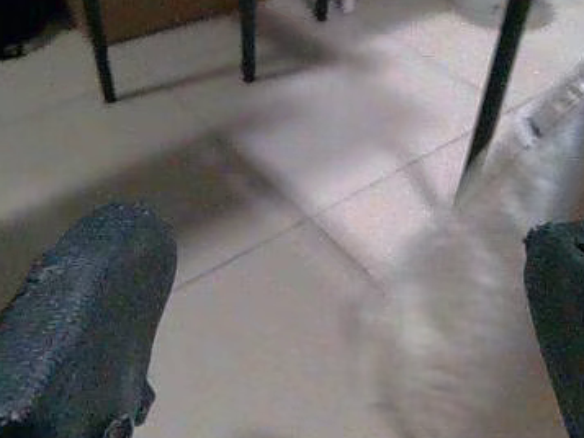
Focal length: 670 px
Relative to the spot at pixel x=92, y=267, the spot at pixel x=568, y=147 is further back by 21 cm.
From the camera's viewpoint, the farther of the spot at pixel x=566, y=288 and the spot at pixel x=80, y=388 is the spot at pixel x=566, y=288.
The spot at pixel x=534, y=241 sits 10 cm from the camera.
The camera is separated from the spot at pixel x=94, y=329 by 7 cm.
